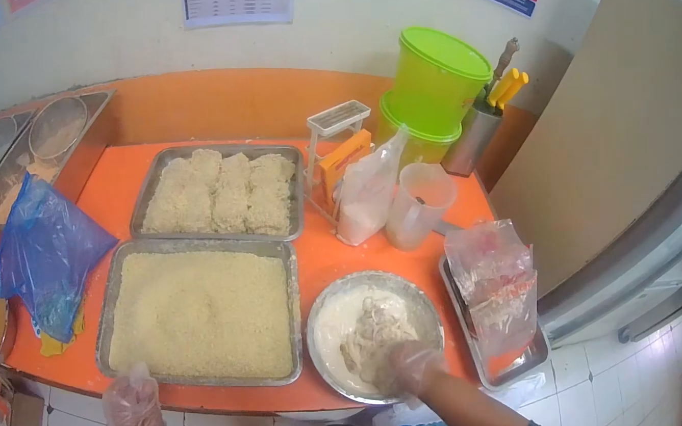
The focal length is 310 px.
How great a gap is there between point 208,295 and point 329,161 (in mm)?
321

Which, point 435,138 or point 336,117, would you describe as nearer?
point 336,117

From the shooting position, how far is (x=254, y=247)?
1.968ft

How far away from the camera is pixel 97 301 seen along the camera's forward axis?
1.584 ft

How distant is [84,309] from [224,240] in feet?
1.133

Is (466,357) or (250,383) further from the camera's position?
(466,357)

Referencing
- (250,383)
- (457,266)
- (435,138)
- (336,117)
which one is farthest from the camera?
(435,138)

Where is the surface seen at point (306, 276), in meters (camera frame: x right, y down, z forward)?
(-0.068, 0.125, 0.613)

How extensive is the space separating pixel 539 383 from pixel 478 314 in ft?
1.498

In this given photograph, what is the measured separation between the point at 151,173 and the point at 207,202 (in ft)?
0.633

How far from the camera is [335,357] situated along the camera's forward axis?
0.477 metres

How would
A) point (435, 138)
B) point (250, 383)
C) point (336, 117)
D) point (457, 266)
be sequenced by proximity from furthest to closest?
1. point (435, 138)
2. point (336, 117)
3. point (457, 266)
4. point (250, 383)

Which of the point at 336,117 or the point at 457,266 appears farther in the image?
the point at 336,117

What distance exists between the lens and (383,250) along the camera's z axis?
68.1 cm

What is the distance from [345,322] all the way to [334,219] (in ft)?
0.805

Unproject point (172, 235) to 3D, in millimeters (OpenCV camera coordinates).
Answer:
(-338, 40, 568)

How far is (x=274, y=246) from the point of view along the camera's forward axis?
608 millimetres

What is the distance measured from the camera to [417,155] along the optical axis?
71.6 centimetres

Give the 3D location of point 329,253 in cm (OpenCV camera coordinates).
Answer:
(-2.3, 8.6, 65.6)

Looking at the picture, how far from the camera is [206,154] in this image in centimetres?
72.8

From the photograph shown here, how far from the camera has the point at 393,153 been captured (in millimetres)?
553

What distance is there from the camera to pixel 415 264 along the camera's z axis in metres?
0.659

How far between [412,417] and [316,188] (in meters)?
0.591
